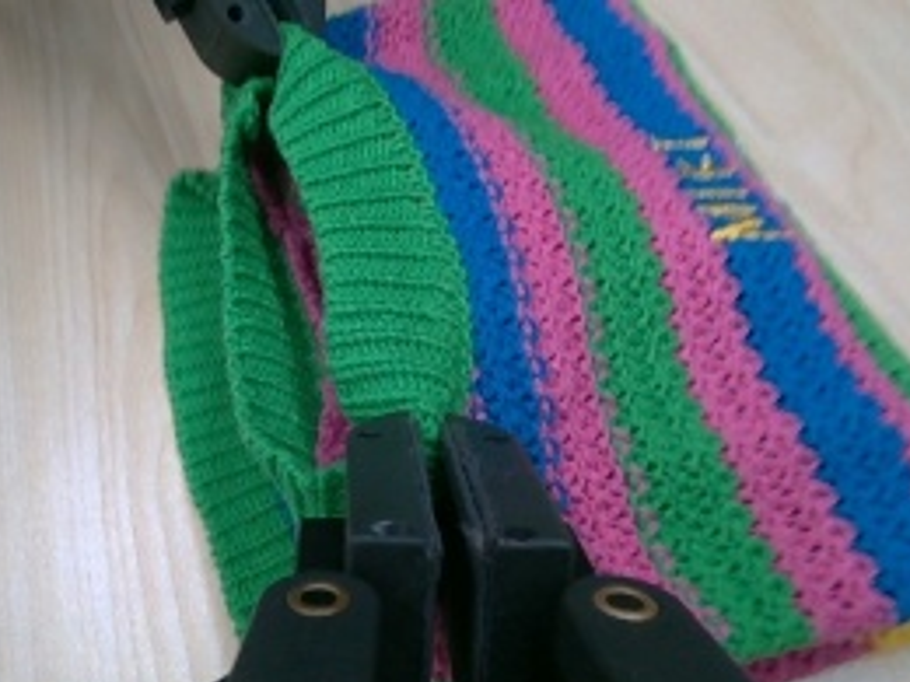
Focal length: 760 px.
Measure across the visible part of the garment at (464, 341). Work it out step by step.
Physical size ≈ 13.0 cm
Opposite edges: (169, 341), (890, 341)
Apparent size = 890 - 169 = 721 px
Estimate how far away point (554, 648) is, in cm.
6.9
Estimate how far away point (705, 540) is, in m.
0.098
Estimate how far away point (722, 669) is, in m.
0.059
